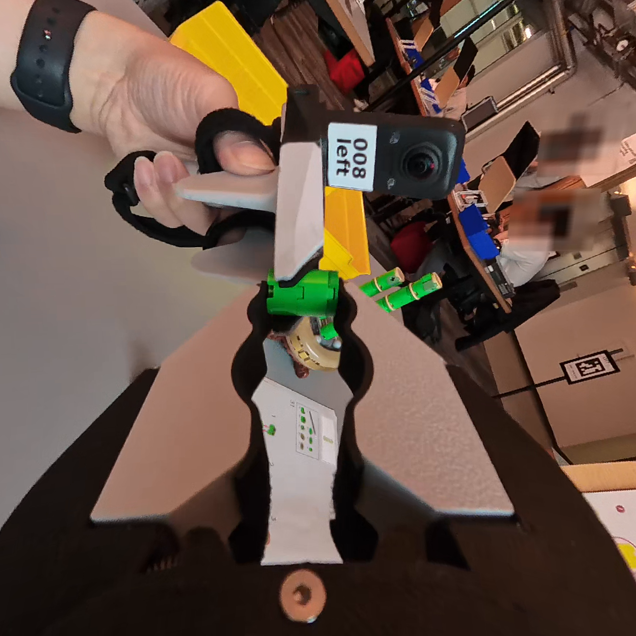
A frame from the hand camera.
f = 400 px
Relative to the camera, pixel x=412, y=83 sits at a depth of 3334 millimeters.
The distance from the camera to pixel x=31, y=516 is 62 millimeters.
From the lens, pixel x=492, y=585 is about 52 millimeters away.
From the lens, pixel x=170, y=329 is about 336 millimeters away.
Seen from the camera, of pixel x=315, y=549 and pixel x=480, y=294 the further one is pixel x=480, y=294.
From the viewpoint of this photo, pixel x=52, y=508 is 63 millimeters away.
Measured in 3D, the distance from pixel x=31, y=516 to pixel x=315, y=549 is 347 millimeters.
